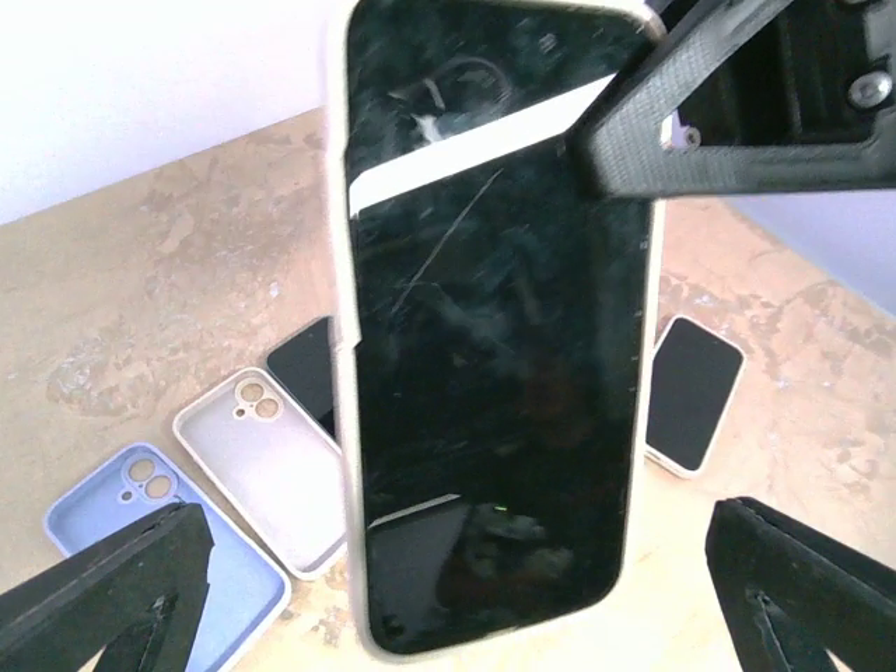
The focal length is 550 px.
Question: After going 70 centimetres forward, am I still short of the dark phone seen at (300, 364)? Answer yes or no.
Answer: No.

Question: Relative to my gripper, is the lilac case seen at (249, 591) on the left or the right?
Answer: left

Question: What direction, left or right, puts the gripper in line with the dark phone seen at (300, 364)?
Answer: left

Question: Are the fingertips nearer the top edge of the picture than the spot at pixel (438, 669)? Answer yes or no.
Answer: Yes.

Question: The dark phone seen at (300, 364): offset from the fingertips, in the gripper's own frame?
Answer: Left by 11.9 centimetres, down by 12.8 centimetres, forward by 29.7 centimetres.

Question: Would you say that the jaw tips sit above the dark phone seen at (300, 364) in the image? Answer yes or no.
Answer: No.

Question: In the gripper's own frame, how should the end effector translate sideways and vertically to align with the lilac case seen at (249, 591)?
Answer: Left by 12.5 centimetres, down by 21.1 centimetres.

